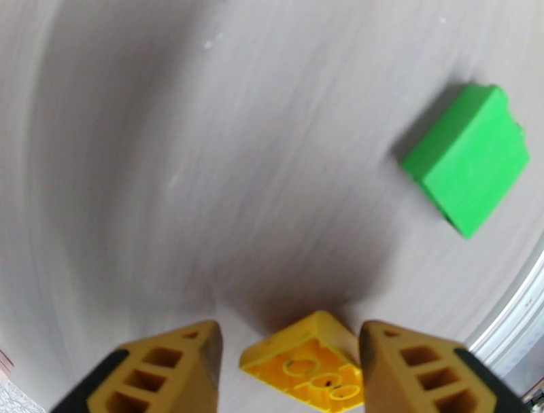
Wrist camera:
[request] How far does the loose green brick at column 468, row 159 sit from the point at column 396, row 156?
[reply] 23 millimetres
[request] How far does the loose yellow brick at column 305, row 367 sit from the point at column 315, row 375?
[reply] 5 millimetres
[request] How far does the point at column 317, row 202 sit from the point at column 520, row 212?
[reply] 95 millimetres
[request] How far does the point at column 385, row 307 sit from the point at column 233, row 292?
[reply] 60 millimetres
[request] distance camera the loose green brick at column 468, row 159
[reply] 64 millimetres
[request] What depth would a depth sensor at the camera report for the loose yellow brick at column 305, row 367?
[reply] 88 millimetres
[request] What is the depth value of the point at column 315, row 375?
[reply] 85 millimetres
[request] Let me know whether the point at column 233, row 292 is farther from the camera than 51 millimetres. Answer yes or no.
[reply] Yes
